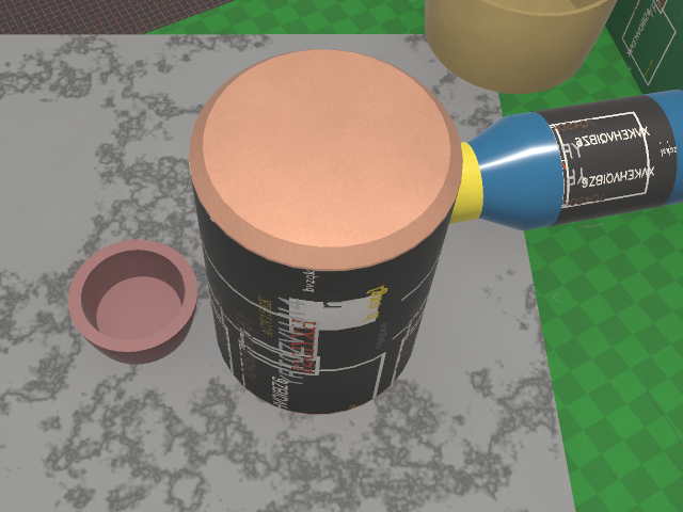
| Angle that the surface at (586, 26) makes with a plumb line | 2° |
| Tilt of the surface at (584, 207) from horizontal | 82° |
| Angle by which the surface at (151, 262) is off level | 80° |
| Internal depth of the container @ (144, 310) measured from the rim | 1.5 centimeters |
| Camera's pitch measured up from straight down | 31° |
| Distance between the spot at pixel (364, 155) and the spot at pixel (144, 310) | 13.0 centimeters |
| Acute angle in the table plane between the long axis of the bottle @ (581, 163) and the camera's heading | 72° |
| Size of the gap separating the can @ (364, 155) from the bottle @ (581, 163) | 2.2 centimeters |
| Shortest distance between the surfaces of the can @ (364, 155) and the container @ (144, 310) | 0.5 centimeters |
